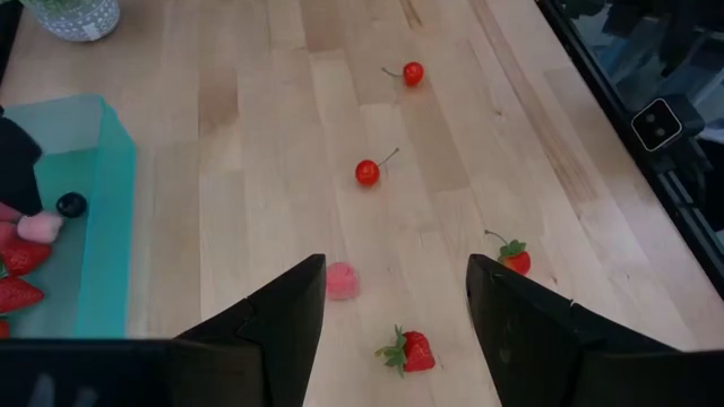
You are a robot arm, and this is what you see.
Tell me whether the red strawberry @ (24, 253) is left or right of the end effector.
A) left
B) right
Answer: A
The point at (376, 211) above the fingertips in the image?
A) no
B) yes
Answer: B
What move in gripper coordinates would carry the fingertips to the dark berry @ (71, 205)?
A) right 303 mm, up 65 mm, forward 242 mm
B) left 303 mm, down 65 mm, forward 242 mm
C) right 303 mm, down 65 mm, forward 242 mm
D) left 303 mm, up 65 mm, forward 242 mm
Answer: B
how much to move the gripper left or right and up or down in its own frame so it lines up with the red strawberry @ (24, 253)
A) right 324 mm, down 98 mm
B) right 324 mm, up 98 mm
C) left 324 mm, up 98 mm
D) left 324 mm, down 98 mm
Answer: D
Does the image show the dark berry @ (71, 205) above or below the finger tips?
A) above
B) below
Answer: A
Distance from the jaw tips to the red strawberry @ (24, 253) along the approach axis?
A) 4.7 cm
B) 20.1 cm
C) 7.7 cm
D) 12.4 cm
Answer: B
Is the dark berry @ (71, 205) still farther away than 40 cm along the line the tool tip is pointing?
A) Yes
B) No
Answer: B
